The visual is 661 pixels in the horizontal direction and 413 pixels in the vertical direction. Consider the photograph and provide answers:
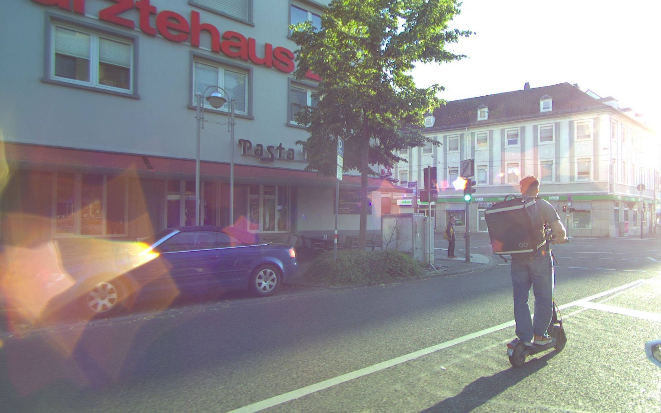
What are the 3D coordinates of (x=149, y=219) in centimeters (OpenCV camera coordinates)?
(-523, 28, 963)

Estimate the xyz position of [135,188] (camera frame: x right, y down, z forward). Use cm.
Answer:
(-549, -54, 944)

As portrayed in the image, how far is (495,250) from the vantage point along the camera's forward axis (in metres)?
3.34

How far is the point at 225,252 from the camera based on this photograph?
20.6 feet

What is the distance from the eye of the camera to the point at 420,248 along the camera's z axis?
34.6 ft

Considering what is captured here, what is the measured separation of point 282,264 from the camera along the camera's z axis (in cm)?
710

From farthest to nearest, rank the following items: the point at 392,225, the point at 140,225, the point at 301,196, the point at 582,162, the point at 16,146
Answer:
the point at 582,162 > the point at 301,196 > the point at 392,225 > the point at 140,225 > the point at 16,146

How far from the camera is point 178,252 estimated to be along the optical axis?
584 cm

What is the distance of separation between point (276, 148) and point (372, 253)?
5357mm

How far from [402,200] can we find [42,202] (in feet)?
115

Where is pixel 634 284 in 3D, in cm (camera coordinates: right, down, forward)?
(673, 163, 757)

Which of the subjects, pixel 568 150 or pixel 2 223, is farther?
pixel 568 150

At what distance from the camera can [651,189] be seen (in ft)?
132

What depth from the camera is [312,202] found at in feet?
42.0

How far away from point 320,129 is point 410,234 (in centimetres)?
414

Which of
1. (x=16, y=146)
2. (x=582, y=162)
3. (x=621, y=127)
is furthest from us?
(x=621, y=127)

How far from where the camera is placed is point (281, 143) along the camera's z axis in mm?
12078

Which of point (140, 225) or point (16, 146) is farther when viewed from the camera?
point (140, 225)

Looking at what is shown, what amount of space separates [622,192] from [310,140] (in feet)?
119

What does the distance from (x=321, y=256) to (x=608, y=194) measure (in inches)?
1307

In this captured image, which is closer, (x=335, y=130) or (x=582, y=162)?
(x=335, y=130)

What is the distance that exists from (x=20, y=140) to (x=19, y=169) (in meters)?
0.64

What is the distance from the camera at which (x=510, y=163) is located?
115ft
